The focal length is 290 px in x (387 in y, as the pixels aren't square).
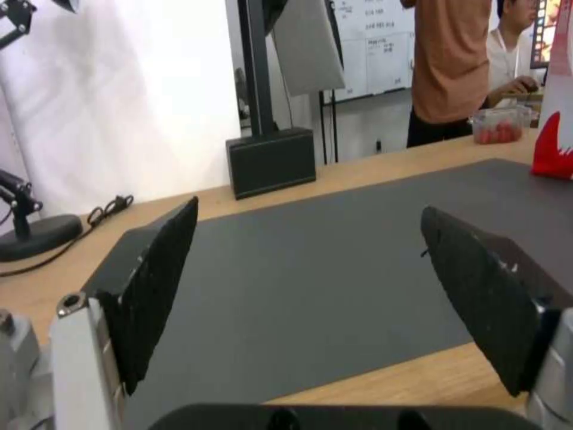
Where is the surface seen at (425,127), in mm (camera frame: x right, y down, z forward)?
(741, -354, 1536)

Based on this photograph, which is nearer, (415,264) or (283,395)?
(283,395)

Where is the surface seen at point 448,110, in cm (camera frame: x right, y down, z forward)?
(81.0, -39.6, 143.5)

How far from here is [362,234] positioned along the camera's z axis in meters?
0.430

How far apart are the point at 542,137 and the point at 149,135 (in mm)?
846

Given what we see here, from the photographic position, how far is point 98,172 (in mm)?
745

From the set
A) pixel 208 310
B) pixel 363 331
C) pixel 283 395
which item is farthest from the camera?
pixel 208 310

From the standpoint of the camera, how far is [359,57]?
2817mm

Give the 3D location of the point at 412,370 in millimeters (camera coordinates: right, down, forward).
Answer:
(100, 92, 228)

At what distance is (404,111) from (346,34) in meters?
0.954

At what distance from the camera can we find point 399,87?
2944 millimetres

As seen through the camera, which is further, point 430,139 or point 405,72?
point 405,72

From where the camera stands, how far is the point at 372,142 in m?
3.204

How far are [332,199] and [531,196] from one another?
32.2cm

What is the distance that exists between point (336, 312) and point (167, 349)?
17.2 cm

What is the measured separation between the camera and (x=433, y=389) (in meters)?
0.213

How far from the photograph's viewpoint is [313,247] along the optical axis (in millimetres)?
419

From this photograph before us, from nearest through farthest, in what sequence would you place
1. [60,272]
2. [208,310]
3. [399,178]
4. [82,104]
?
1. [208,310]
2. [60,272]
3. [399,178]
4. [82,104]

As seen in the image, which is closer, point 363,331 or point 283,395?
point 283,395

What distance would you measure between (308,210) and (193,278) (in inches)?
9.39

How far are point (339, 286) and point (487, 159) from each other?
0.537 meters

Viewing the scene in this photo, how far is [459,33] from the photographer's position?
52.70 inches

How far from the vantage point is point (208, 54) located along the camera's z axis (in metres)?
0.739
